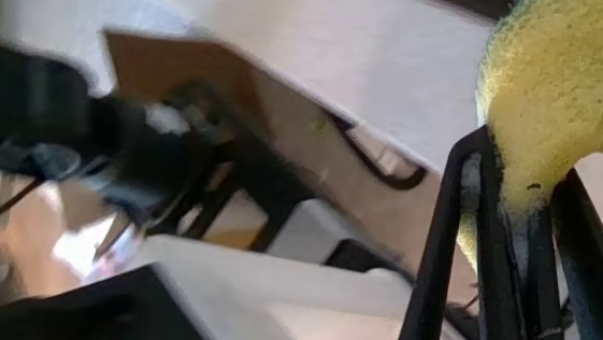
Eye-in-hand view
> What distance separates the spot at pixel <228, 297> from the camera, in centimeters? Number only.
31.5
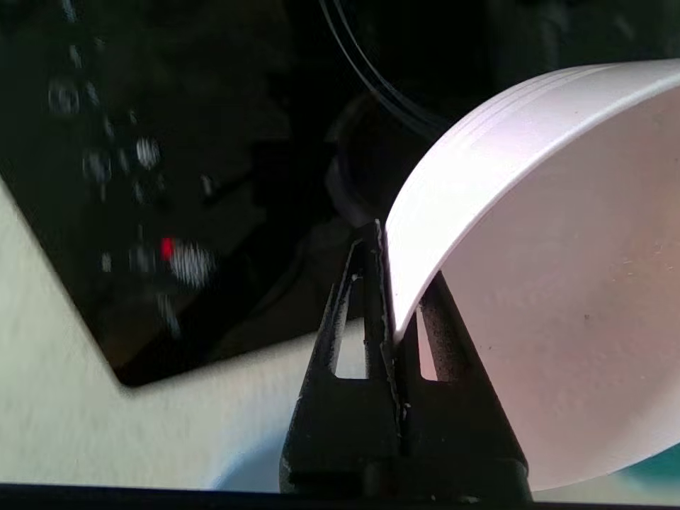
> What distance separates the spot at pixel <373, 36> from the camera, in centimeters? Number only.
20.5
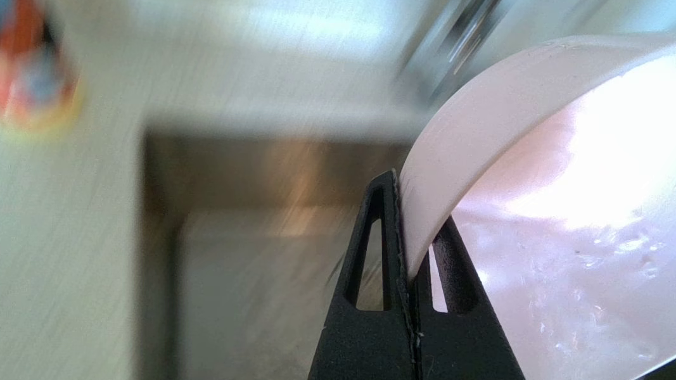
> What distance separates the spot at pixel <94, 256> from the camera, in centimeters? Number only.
28.4
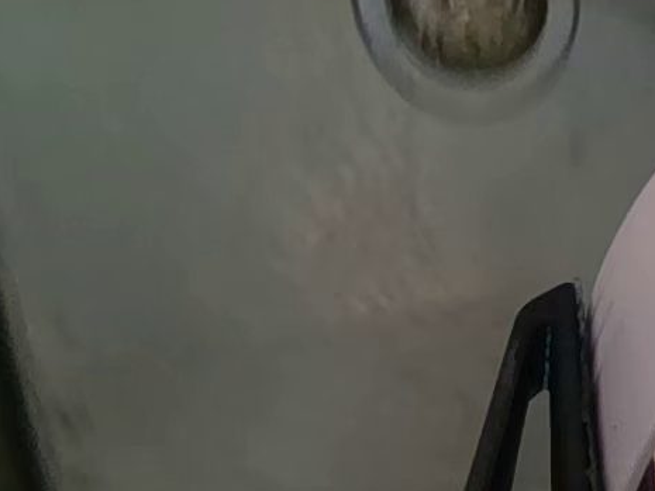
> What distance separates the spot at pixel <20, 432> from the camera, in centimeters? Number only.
41.6
